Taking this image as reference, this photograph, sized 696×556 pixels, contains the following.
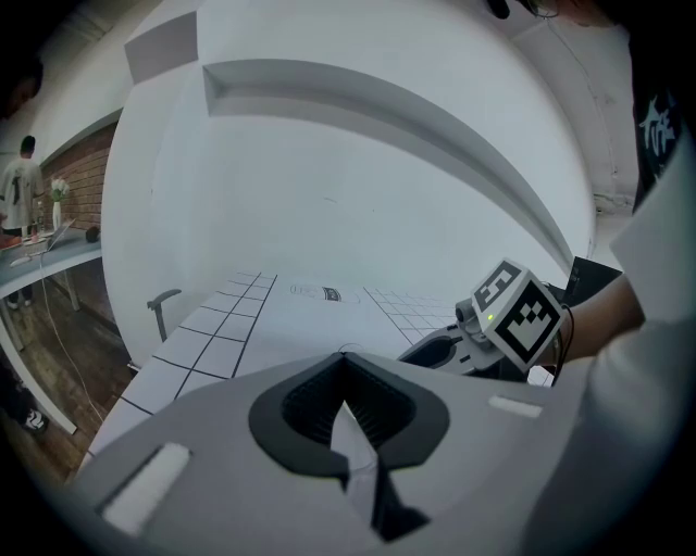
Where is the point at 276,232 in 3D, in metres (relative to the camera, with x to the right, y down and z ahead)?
(-0.265, -0.162, 0.582)

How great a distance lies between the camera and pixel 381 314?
414 millimetres

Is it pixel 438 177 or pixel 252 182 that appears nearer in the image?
pixel 252 182

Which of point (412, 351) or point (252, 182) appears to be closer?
point (412, 351)

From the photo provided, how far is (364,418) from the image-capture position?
7.5cm

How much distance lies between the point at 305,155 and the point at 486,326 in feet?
2.255

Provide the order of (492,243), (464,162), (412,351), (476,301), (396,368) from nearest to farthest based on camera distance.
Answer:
(396,368) < (476,301) < (412,351) < (464,162) < (492,243)

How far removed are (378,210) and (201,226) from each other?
28.27 inches

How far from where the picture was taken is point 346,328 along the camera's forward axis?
0.319 meters

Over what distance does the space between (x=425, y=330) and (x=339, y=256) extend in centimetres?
41.4

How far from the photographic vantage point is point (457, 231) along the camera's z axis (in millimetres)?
710

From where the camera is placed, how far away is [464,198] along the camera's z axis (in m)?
0.665

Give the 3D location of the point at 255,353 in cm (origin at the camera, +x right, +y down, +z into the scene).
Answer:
(-12.7, 10.8, 19.8)

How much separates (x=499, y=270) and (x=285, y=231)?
24.36 inches

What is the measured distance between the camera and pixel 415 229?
26.40 inches

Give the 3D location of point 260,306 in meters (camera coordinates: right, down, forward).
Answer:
(-0.177, 0.064, 0.311)

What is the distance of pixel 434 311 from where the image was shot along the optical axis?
1.706 ft

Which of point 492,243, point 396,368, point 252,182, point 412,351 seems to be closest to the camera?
point 396,368

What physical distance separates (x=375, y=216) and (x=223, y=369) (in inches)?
25.37

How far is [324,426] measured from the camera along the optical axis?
0.070 metres

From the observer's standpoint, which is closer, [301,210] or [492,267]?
[301,210]

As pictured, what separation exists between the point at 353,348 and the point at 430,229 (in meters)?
0.645

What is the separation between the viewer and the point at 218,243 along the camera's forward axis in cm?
54.8
